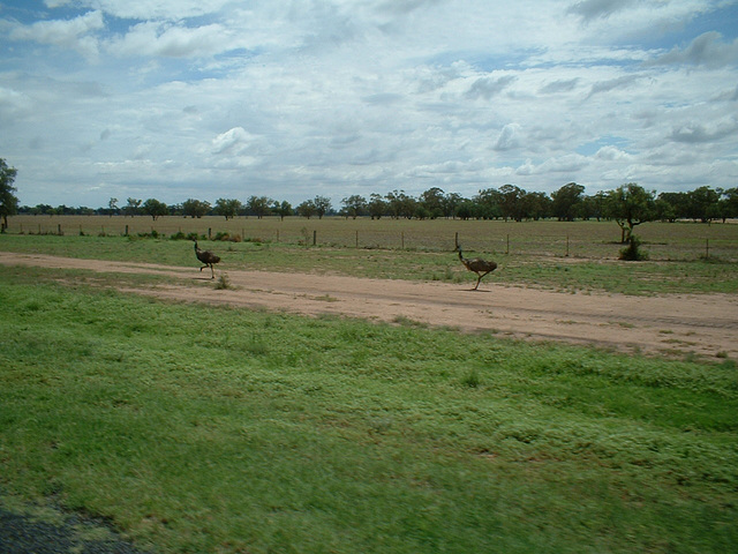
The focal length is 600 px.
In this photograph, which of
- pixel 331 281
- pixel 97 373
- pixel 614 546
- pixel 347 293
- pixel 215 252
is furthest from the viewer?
pixel 215 252

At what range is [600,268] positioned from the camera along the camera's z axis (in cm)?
2886

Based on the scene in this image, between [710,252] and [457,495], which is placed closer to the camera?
[457,495]

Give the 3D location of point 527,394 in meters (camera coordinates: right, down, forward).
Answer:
(2.13, 1.57, 8.06)

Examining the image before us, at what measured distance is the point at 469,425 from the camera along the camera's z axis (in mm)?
6680

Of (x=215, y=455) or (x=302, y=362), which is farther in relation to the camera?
(x=302, y=362)

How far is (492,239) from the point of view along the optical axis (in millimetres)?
69375

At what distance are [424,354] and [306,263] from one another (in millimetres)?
20175

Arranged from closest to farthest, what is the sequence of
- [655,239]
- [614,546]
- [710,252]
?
[614,546] < [710,252] < [655,239]

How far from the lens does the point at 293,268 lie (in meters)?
27.2

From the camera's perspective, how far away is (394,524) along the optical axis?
448cm

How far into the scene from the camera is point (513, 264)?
99.9 ft

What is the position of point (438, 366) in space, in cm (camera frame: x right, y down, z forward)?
(108, 138, 928)

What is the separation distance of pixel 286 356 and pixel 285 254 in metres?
25.8

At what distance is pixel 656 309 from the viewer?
625 inches

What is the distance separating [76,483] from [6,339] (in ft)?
22.6

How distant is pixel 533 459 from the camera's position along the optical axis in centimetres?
582

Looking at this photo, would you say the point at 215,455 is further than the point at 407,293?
No

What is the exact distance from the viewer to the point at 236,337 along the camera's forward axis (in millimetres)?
11266

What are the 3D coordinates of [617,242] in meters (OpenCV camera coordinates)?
(24.21, -3.31, 58.50)

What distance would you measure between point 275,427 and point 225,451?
77 cm

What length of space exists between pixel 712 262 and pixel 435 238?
41.6 metres

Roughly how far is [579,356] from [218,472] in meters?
6.63
